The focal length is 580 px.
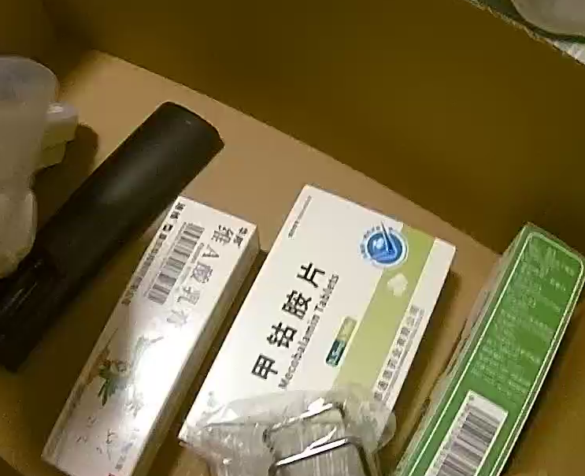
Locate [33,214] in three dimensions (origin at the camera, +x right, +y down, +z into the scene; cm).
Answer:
(-8.1, -1.0, 17.4)

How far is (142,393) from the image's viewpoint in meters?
0.208

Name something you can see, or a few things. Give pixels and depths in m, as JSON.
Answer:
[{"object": "white-and-green medicine box", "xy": [330, 313], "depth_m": 0.223}]

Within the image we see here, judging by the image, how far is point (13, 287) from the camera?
24.6 centimetres

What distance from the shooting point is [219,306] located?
0.227 meters

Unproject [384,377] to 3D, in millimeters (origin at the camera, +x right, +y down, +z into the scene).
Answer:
(34, 51, 212)

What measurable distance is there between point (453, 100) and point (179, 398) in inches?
5.92

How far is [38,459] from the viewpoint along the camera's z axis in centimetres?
22.1

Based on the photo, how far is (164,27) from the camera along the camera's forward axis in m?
0.266

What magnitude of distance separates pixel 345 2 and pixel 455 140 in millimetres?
67

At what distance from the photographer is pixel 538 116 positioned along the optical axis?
183 mm

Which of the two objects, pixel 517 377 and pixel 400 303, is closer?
pixel 517 377

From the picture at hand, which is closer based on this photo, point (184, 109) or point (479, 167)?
point (479, 167)

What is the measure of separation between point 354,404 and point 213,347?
0.062m

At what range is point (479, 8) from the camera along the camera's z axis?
6.50 inches

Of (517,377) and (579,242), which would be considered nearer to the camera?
(517,377)

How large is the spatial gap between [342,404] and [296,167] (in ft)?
0.390

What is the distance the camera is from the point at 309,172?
278 millimetres
